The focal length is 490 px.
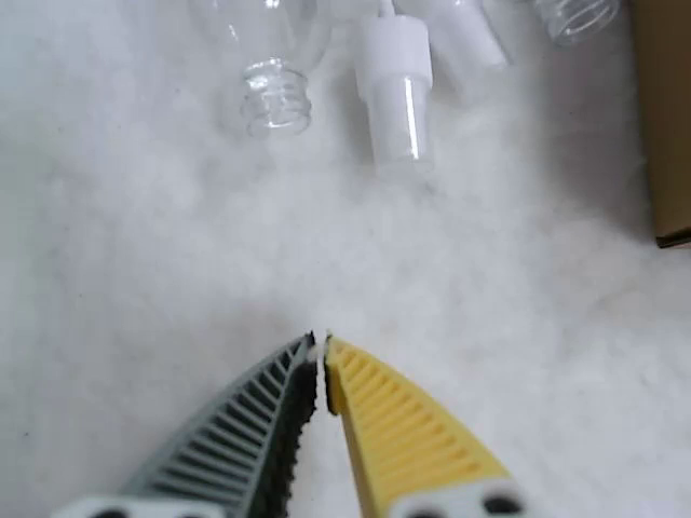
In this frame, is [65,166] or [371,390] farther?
[65,166]

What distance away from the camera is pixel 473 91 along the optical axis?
17.0 centimetres

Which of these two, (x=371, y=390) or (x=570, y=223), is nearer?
(x=371, y=390)

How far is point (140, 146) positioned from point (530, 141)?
13.2 cm

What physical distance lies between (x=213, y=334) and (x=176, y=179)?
2.08 inches

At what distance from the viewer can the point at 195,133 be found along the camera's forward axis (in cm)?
16.5

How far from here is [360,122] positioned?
0.17 meters

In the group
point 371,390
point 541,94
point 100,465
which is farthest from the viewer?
point 541,94

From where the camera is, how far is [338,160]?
0.16 meters

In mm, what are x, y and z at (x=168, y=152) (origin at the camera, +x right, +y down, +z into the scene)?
(-59, -36, 164)

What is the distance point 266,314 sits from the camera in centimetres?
15.4

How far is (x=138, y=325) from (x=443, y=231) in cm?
10.1

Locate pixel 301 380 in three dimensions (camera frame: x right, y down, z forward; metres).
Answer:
(-0.011, 0.029, 0.118)

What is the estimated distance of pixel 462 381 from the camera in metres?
0.15

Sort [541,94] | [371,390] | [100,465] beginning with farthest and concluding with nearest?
[541,94]
[100,465]
[371,390]

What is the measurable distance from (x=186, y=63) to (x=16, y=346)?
108mm

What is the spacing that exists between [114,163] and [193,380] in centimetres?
7.7

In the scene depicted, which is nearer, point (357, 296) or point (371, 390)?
point (371, 390)

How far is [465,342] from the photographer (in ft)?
0.50

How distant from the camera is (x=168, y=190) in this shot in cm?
16.1

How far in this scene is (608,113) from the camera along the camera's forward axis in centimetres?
16.9

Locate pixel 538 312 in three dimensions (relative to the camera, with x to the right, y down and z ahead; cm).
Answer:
(6.1, 1.7, 15.5)

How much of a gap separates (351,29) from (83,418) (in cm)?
15.4
